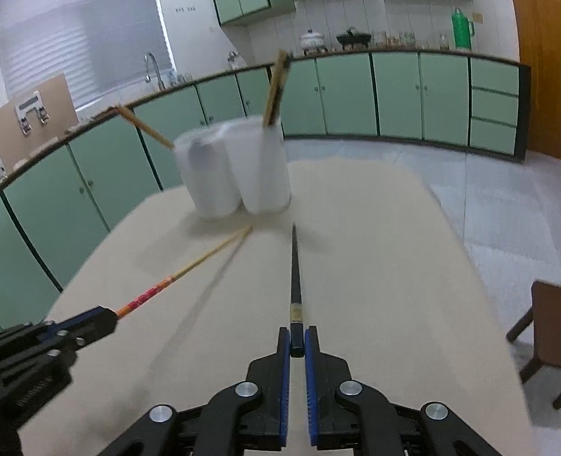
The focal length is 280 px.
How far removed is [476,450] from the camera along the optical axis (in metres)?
0.036

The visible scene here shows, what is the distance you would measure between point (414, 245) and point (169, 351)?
0.267m

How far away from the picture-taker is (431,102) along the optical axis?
1.677 m

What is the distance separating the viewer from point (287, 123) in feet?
8.297

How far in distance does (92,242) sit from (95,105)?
3.518 feet

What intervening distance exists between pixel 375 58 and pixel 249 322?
2.151m

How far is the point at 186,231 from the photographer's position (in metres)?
0.400

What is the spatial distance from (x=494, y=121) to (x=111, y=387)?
2292mm

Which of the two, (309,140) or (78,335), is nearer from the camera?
(78,335)

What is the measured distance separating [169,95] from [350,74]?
52.93 inches

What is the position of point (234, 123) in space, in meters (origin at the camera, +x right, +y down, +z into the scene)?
(-0.066, -0.150, 0.372)

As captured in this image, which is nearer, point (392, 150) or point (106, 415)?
point (106, 415)

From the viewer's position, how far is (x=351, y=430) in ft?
0.178

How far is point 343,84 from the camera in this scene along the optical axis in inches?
78.74

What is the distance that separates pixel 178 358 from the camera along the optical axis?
213 millimetres

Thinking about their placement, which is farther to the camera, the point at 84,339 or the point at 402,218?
the point at 402,218

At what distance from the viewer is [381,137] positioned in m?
2.102

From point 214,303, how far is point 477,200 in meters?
1.443

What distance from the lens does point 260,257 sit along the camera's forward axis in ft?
1.018

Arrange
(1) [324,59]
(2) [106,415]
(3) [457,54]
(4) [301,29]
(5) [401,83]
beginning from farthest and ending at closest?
1. (4) [301,29]
2. (1) [324,59]
3. (5) [401,83]
4. (3) [457,54]
5. (2) [106,415]

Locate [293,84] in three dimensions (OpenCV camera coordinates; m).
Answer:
(0.096, -1.282, 2.233)

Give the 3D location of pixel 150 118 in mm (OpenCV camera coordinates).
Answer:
(-792, -688, 1481)

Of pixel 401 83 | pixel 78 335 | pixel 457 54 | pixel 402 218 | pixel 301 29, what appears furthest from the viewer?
pixel 301 29
